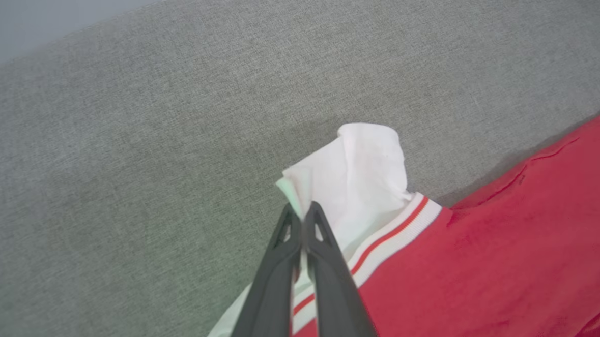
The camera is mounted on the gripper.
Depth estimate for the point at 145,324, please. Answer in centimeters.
Roughly 13.9 cm.

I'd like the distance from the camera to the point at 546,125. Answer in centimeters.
Roughly 19.2 cm.

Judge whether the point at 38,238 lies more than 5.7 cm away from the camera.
Yes.

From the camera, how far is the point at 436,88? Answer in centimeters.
Roughly 18.5 cm.

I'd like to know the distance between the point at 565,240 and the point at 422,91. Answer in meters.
Roughly 0.156 m.

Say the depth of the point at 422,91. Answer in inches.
Roughly 7.2 in.

